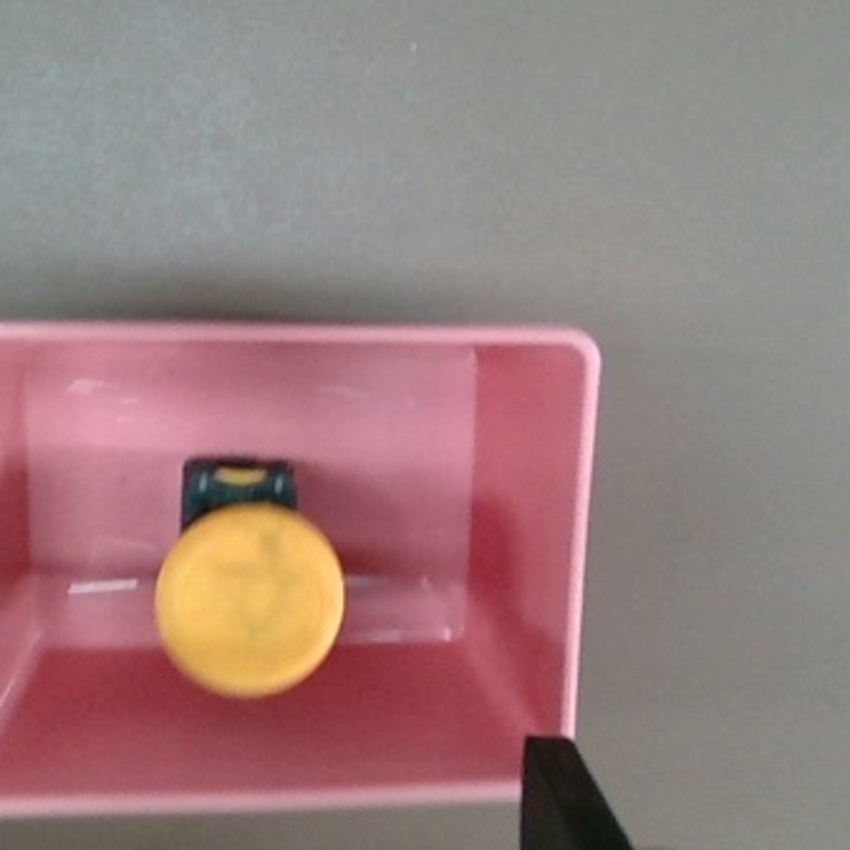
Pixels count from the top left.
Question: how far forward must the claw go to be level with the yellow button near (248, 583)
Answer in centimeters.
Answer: 4.1

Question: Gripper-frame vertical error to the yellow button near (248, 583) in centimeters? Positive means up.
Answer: 1.8

